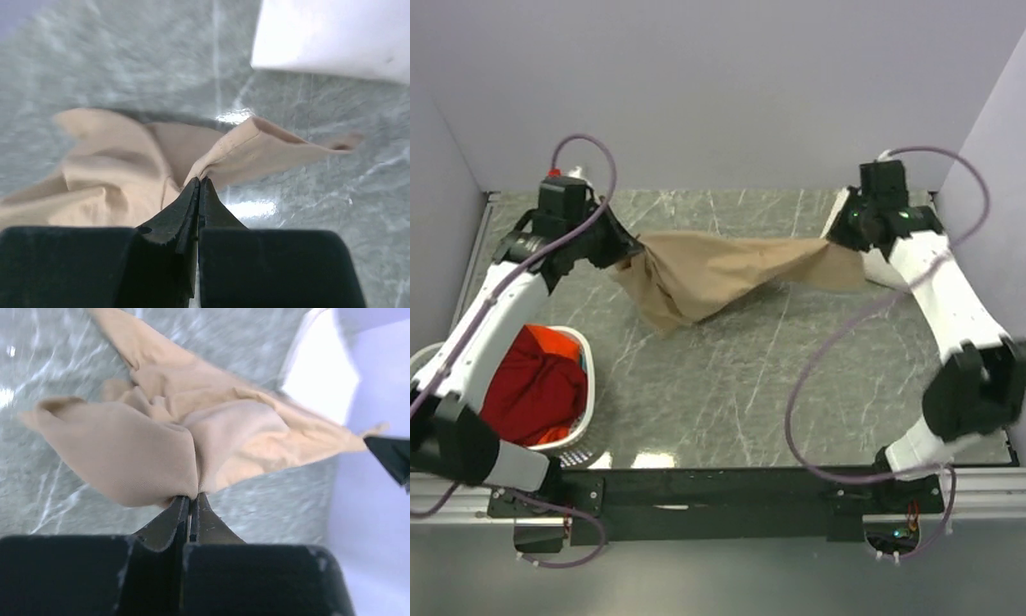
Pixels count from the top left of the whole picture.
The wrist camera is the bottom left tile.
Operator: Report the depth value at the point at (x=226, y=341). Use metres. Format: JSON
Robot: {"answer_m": 0.442}
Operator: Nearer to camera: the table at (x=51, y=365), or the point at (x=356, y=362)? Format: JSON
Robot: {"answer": "table at (x=51, y=365)"}
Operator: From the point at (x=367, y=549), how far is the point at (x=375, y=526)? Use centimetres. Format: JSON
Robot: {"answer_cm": 7.3}
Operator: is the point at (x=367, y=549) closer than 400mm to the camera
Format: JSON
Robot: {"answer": false}
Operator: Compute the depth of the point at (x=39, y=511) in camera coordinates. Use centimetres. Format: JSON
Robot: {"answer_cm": 30.6}
